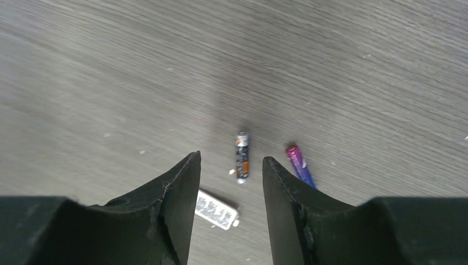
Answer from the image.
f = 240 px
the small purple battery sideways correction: Right 47 millimetres
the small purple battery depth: 183 millimetres
